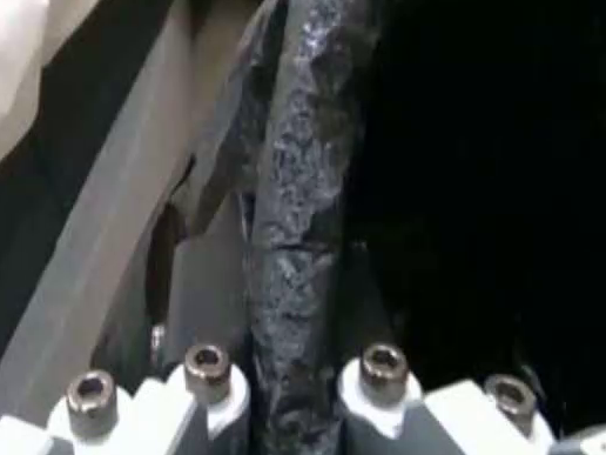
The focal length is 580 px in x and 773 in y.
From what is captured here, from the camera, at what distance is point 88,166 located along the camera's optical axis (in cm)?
56.9

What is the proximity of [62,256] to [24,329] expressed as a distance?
0.229 ft

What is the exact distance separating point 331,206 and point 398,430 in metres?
0.032

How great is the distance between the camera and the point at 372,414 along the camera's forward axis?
9.4 centimetres

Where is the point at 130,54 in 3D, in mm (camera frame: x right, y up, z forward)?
(-208, 157, 668)

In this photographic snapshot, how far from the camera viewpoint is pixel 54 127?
508 mm

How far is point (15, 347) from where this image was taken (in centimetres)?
43.9

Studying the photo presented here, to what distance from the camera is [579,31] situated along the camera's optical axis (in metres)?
0.181

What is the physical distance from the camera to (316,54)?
0.111 metres

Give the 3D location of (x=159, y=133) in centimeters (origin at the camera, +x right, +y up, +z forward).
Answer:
(-17.9, 8.7, 69.1)

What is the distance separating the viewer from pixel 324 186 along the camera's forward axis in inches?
4.21

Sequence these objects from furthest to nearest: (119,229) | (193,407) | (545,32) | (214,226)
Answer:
(119,229) > (545,32) > (214,226) > (193,407)

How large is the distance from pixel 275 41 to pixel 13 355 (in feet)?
1.281

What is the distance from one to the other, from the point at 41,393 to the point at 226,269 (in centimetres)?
38.9

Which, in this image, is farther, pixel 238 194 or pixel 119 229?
pixel 119 229

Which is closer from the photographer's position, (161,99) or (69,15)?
(69,15)

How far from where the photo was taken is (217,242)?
119 mm

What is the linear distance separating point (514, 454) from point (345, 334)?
0.034 m

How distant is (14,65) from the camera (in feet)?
1.248

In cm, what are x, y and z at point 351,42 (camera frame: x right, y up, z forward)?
(0.9, 2.7, 11.4)

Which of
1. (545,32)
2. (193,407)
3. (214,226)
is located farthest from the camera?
(545,32)

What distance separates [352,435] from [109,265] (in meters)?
0.486

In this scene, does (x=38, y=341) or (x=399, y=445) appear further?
(x=38, y=341)
